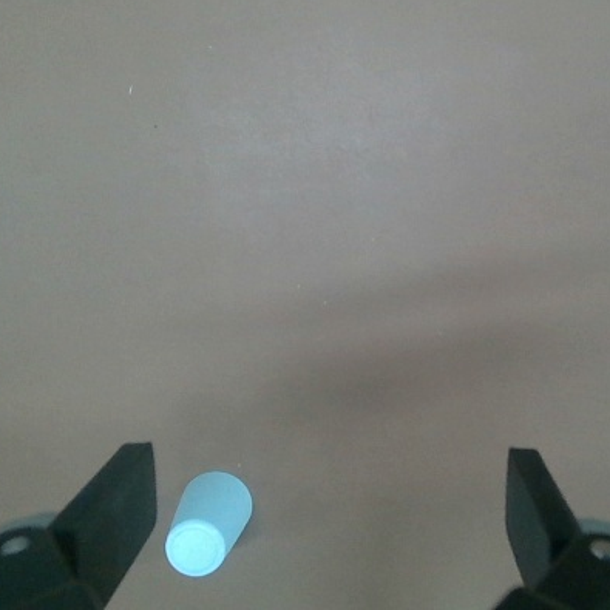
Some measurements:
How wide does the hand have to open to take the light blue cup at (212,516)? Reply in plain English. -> The estimated width of the light blue cup at (212,516) is 0.064 metres.
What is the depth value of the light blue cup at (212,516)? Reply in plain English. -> Along the camera's viewing axis, the light blue cup at (212,516) is 0.563 metres out.
